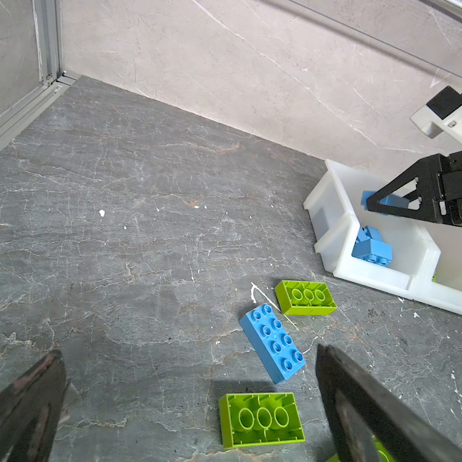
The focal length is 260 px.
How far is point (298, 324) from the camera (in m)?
0.300
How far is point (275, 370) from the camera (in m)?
0.245
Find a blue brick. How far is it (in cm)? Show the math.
Position in the image: (276, 349)
Opposite edges: (256, 352), (287, 333)
Size in the image = √((287 − 256)² + (352 − 333)²) = 36 px
Physical size ≈ 3.6 cm
Distance from the camera = focal length × physical size ÷ size in the image = 260 × 3.6 ÷ 36 = 26.0 cm
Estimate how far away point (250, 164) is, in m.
0.495
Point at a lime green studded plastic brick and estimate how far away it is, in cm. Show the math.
Position in the image: (260, 419)
Opposite edges: (221, 422), (298, 414)
Size in the image = √((298 − 221)² + (422 − 414)²) = 77 px
Physical size ≈ 6.7 cm
Distance from the camera = focal length × physical size ÷ size in the image = 260 × 6.7 ÷ 77 = 22.6 cm
